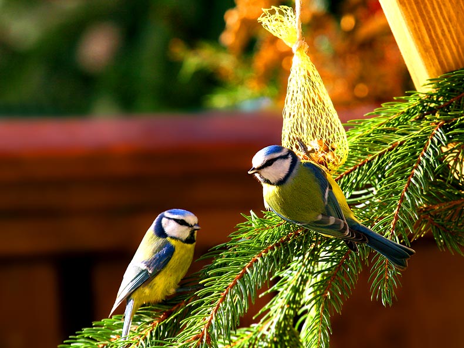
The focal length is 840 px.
Okay, and how long is the yellow net bag?
A) 0.111 m
B) 0.241 m
C) 0.164 m
=> A
how long the perched blue tit at (x=316, y=201) in real life
A) 0.115 m
B) 0.238 m
=> A
Range to the perched blue tit at (x=316, y=201)?
A) 0.511 m
B) 1.017 m
C) 2.024 m
D) 0.257 m
=> A
